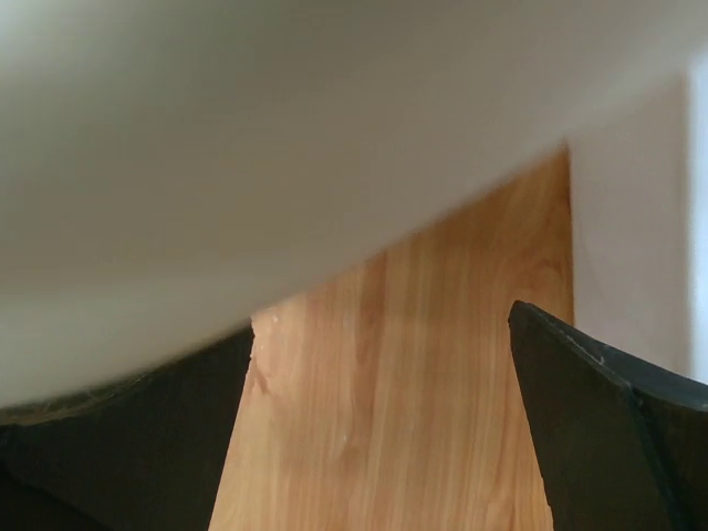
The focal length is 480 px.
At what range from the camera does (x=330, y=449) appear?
284 millimetres

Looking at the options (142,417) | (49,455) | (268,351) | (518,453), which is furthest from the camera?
(268,351)

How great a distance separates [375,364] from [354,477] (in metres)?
0.070

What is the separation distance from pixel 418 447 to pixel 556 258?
0.141 metres

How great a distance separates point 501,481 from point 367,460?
0.083 m

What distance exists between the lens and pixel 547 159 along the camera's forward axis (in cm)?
27.4

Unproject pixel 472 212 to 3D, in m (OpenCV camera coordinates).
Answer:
(0.070, -0.031, 0.276)

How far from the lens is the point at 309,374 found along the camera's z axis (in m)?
0.281

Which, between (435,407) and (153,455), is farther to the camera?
(435,407)

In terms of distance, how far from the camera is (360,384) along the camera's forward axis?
0.924 feet

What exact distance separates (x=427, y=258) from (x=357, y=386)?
86 mm

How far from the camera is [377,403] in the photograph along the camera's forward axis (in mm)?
282

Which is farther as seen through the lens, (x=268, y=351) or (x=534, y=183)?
(x=534, y=183)

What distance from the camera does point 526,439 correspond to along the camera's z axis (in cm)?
9.5

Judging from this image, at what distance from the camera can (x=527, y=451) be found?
0.310 feet

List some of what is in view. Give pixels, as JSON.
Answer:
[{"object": "cream wall", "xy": [195, 166]}]

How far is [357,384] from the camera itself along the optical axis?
28.2cm

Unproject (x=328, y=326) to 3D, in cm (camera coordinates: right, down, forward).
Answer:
(-1.5, 3.6, 28.0)
